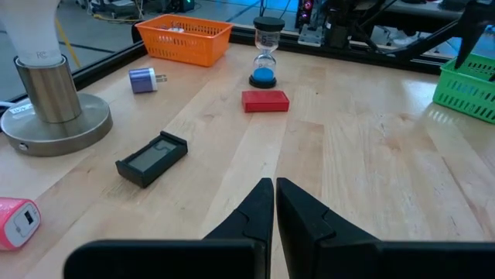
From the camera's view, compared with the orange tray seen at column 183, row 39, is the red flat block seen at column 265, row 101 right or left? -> Right.
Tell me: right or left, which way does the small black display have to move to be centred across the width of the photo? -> Right.
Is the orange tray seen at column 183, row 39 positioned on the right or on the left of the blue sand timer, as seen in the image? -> Left.
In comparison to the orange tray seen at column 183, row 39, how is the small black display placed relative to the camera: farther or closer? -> Closer.
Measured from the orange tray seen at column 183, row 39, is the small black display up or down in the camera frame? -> Down.
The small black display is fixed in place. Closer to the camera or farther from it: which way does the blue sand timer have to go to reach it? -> Closer.
